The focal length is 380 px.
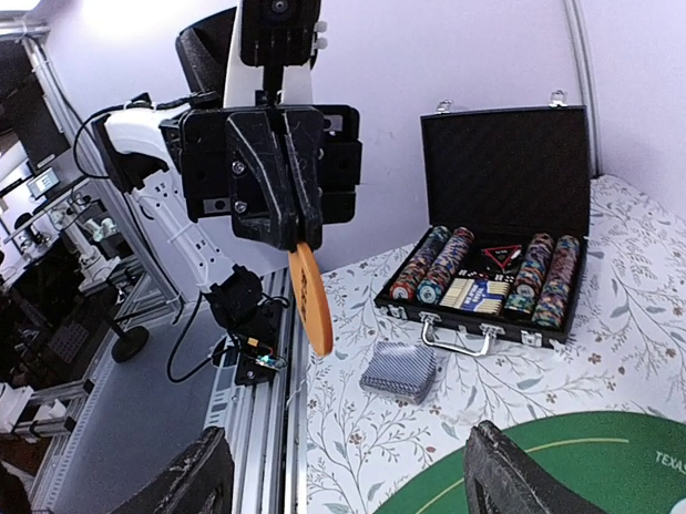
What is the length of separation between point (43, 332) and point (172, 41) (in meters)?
3.32

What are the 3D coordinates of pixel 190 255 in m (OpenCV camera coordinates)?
(-0.223, -0.002, 0.520)

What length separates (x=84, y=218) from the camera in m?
0.85

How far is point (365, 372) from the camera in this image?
19.02 inches

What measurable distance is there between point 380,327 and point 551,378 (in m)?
0.27

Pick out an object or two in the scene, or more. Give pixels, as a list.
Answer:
- disc [310, 298]

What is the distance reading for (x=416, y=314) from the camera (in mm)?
541

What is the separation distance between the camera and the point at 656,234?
48.2cm

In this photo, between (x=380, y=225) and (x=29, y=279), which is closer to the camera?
(x=380, y=225)

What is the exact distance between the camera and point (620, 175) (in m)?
0.64

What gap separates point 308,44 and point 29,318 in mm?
3763

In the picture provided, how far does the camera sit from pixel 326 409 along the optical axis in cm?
48.1

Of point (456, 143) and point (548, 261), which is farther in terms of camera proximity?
point (456, 143)

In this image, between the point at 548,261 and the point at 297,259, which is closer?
the point at 297,259

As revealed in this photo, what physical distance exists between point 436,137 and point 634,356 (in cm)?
47.6

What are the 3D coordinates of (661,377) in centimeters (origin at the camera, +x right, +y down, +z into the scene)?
(36.9, 14.1, 31.4)

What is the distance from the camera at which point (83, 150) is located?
619 mm

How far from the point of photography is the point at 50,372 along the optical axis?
2.40m
